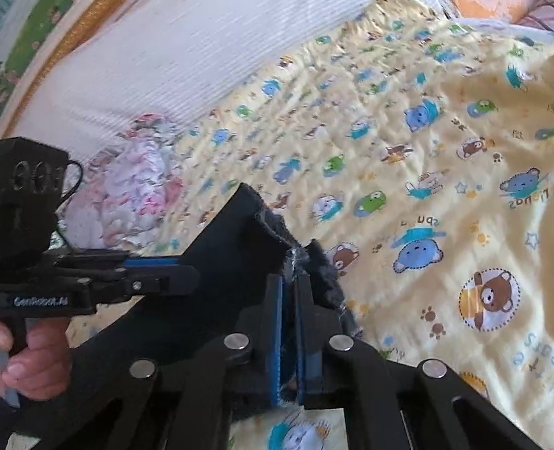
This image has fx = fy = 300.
Comparing how far the floral pillow located at (131, 185) and the pants located at (234, 244) are from the camera, the farther is the floral pillow.
The distance between the lens and the white padded headboard located at (214, 28) is 52.1 cm.
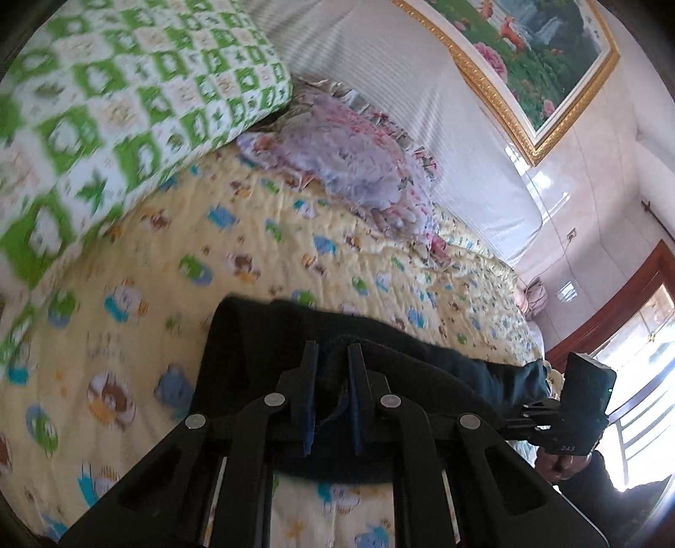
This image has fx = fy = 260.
Comparing how far the spot at pixel (411, 207) and the floral pillow located at (350, 169) are from the camera, the farther is the spot at pixel (411, 207).
The distance between the lens and the striped white headboard located at (422, 84) is 42.5 cm.
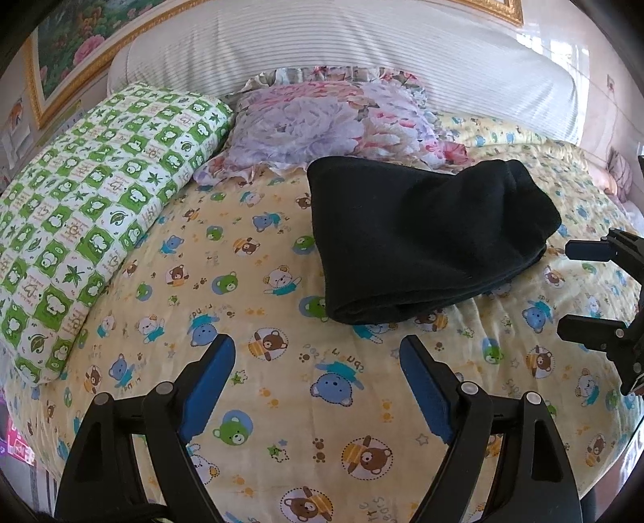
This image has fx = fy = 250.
Comparing how far the floral pillow located at (334, 121) and the bed located at (282, 402) are from the camera, the farther is the floral pillow.
The distance between the lens and the spot at pixel (340, 180) is 20.6 cm.
